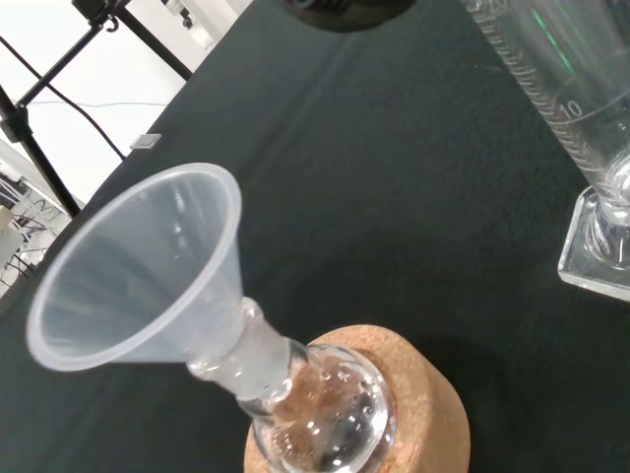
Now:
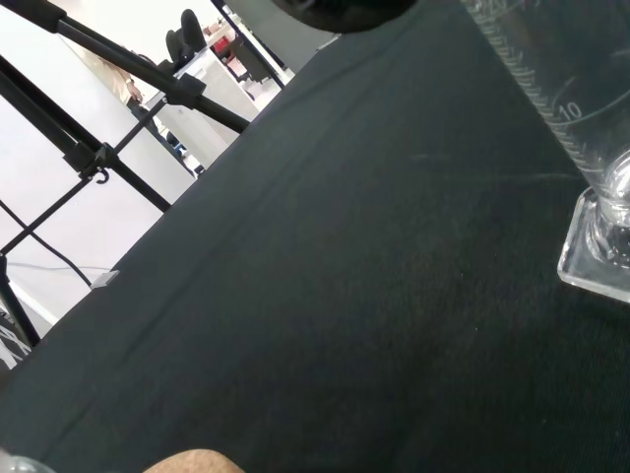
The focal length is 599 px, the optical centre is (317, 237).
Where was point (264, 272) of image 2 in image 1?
[343, 162]
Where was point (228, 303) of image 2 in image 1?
[311, 187]
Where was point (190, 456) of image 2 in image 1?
[363, 328]
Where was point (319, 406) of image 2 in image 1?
[433, 289]
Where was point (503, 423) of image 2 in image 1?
[599, 314]
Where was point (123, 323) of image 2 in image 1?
hidden
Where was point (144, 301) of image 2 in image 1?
hidden
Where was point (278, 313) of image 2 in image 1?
[370, 205]
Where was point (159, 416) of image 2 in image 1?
[271, 282]
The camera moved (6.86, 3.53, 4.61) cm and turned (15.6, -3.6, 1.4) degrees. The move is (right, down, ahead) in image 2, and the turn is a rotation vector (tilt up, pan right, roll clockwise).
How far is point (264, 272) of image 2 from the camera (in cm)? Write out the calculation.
Match in image 1: (343, 162)
Lens distortion: small
Without the rotation = (343, 162) rotated by (-15.6, 3.6, -1.4) degrees = (381, 325)
Shift in x = 381 - 264 = 117 px
Pixels from centre = 381 - 317 = 64 px
Depth = (focal length · move right - pixels from centre · move ahead) / shift = (599 · 6.86 - 64 · 4.61) / 117 = (4109.14 - 295.04) / 117 = 3814.1 / 117 = 32.6 cm
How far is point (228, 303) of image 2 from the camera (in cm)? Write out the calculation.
Match in image 1: (311, 187)
Lens distortion: small
Without the rotation = (311, 187) rotated by (-15.6, 3.6, -1.4) degrees = (350, 351)
Shift in x = 350 - 228 = 122 px
Pixels from centre = 350 - 317 = 33 px
Depth = (focal length · move right - pixels from centre · move ahead) / shift = (599 · 6.86 - 33 · 4.61) / 122 = (4109.14 - 152.13) / 122 = 3957.01 / 122 = 32.4 cm
